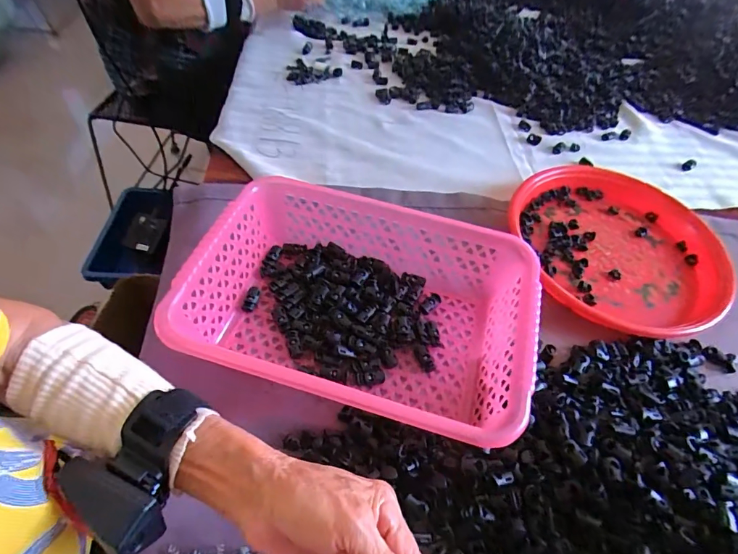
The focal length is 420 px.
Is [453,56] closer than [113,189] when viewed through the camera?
Yes

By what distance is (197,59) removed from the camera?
0.838m

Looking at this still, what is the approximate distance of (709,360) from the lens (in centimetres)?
43.9

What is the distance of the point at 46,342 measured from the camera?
26.9cm

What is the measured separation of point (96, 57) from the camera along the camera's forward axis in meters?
1.743

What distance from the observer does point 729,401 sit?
0.409 m

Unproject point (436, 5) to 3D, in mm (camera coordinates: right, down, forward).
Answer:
(139, -566, 921)

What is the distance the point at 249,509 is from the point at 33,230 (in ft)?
7.060

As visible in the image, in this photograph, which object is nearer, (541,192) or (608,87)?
(541,192)

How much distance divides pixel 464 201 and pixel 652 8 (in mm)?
705

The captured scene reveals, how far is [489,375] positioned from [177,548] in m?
0.289

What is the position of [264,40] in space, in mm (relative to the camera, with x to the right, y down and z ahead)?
(-196, -441, 814)

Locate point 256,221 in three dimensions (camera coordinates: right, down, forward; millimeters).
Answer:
(-121, -58, 454)

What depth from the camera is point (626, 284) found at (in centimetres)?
49.1

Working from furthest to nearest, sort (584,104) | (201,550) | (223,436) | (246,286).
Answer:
(584,104) > (246,286) > (201,550) > (223,436)

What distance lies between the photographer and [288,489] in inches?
8.98

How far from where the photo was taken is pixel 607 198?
580 millimetres

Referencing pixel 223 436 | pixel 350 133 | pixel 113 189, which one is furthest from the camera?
pixel 113 189

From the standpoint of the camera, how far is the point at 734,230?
0.577 m

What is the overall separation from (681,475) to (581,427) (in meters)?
0.071

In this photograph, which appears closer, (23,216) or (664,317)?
(664,317)

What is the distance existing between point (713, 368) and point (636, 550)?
244 millimetres

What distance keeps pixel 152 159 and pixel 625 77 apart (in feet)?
3.254
